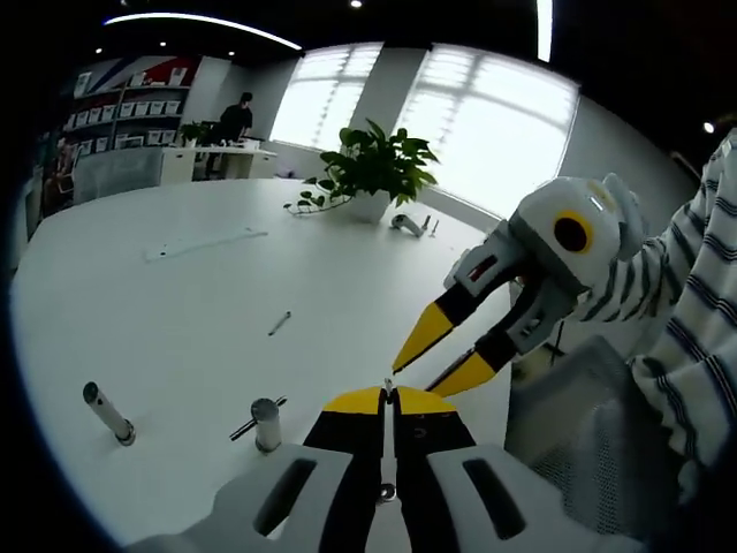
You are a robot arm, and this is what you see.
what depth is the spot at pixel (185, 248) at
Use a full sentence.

The depth of the spot at pixel (185, 248) is 1.1 feet.

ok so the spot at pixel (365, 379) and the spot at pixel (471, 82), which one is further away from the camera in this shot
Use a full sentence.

Of the spot at pixel (365, 379) and the spot at pixel (471, 82), the one farther from the camera is the spot at pixel (471, 82).

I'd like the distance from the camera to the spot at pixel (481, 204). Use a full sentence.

The estimated depth of the spot at pixel (481, 204) from the camera is 7.1 feet.

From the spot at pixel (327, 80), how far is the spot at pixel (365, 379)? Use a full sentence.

From the spot at pixel (327, 80) to the spot at pixel (365, 379) it is 12.5 feet.

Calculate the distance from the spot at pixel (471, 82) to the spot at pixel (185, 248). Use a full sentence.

The actual distance between the spot at pixel (471, 82) and the spot at pixel (185, 248) is close to 9.2 feet.

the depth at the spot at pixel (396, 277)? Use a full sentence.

The distance between the camera and the spot at pixel (396, 277) comes out to 1.7 feet.

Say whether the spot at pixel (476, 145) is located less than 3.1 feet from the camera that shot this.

nope

